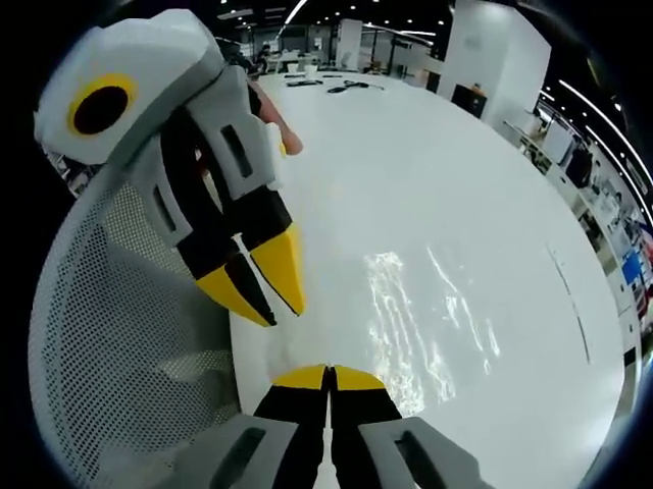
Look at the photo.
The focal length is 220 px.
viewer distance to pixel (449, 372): 16.6 centimetres
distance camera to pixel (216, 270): 10.3 centimetres
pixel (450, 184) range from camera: 33.1 centimetres
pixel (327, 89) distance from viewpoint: 66.9 centimetres
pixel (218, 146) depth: 7.5 centimetres
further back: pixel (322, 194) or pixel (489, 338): pixel (322, 194)
